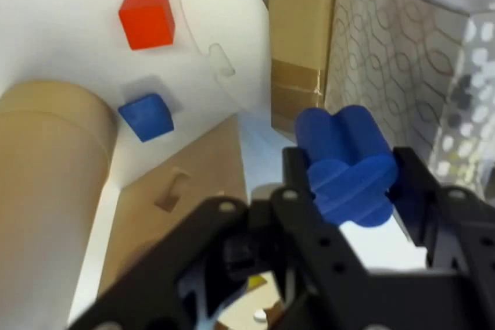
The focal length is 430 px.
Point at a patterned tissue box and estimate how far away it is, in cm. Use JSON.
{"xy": [416, 61], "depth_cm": 17.8}
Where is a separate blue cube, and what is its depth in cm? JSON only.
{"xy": [148, 117], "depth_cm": 33.0}
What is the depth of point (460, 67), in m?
0.153
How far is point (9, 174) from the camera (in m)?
0.231
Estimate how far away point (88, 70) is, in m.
0.320
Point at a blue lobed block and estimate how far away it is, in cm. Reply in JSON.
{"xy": [352, 196], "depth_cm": 15.5}
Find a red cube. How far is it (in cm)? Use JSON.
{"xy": [148, 21], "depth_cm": 27.7}
